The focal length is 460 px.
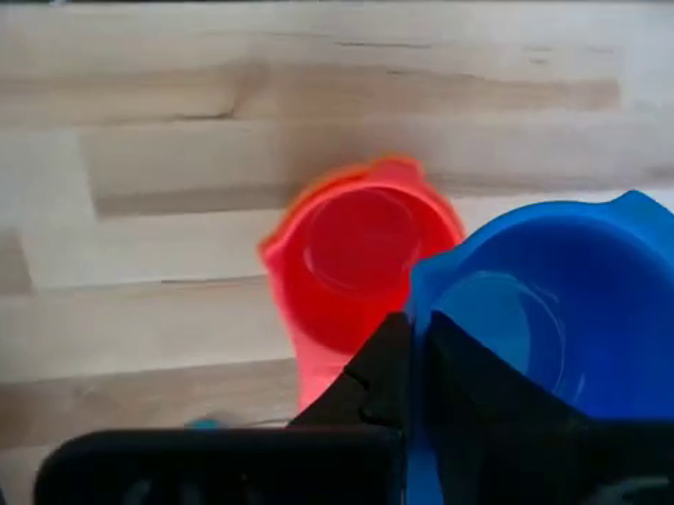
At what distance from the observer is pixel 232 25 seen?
211 millimetres

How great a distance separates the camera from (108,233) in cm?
23.8

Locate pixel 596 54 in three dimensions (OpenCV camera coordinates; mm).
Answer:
(131, -100, 219)

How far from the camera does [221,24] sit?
0.690ft

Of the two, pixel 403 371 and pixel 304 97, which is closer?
pixel 403 371

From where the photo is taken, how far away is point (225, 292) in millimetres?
251

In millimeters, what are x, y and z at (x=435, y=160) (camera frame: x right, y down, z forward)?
(52, -48, 233)

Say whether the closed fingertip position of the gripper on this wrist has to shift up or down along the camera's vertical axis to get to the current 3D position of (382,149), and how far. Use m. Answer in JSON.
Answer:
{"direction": "up", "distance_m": 0.071}

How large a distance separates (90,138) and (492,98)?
7.72 inches

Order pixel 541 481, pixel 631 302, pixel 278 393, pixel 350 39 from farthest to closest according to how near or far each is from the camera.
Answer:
pixel 278 393 → pixel 350 39 → pixel 631 302 → pixel 541 481

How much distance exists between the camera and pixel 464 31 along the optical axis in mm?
214

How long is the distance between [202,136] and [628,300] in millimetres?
193

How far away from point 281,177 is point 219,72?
5.6 centimetres

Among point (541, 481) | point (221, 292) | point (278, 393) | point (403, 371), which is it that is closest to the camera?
point (541, 481)

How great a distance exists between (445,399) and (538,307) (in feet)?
0.242

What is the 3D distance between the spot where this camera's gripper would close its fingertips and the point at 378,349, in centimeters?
2.8

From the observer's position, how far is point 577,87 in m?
0.224

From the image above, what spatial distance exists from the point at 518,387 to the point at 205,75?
203 millimetres

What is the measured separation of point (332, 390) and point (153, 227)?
0.196 meters

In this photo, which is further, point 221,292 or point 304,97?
point 221,292

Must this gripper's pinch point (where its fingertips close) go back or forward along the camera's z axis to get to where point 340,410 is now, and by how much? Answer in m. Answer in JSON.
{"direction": "back", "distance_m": 0.046}

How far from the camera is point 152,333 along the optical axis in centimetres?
25.7

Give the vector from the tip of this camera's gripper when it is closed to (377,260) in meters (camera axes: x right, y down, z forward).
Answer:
(0.002, -0.015, 0.125)

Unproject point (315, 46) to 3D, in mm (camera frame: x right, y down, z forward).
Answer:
(-10, -96, 214)

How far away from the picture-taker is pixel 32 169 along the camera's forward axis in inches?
8.95

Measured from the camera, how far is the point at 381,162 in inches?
9.13

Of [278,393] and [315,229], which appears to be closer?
[315,229]
